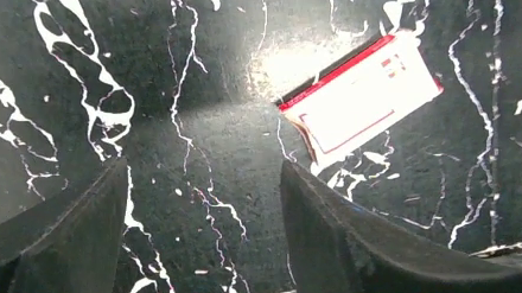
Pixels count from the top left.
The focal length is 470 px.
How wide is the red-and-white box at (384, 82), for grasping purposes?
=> 4.1 centimeters.
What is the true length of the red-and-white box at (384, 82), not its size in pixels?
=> 7.0 centimeters.
